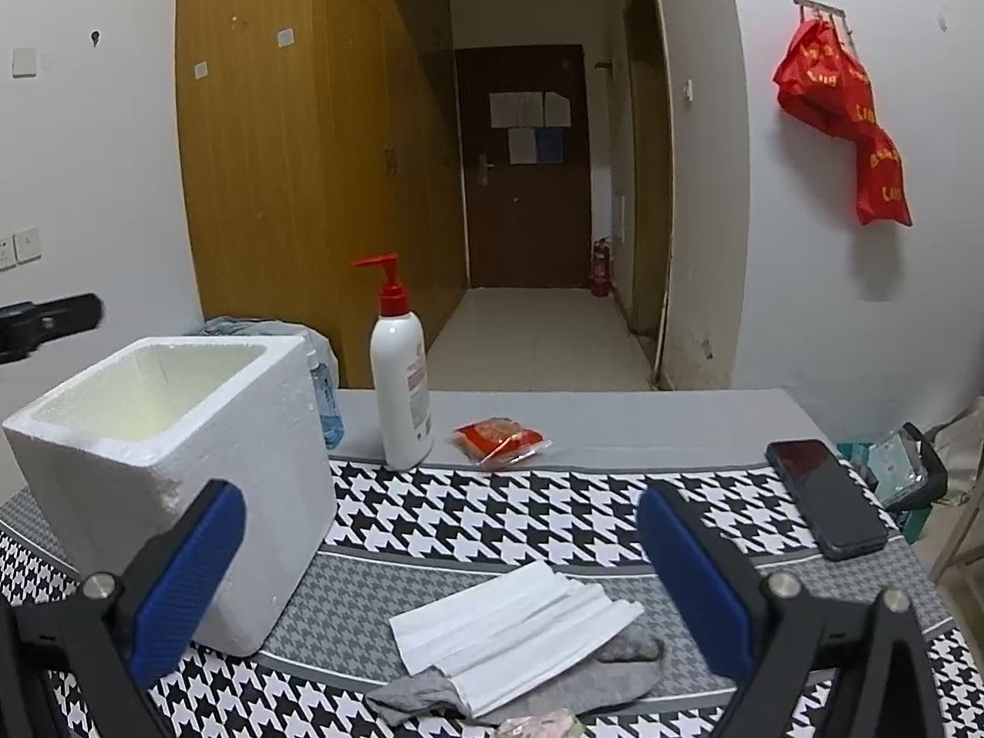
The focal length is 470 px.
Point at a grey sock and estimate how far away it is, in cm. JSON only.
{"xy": [600, 672], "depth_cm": 21.5}
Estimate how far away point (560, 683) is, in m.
0.218
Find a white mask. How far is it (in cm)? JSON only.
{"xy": [516, 626], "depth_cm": 24.6}
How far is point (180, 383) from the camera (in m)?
0.359
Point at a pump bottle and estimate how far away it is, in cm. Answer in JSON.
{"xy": [401, 387], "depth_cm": 41.4}
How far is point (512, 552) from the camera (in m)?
0.332
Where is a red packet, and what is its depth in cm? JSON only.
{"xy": [500, 439], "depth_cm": 43.8}
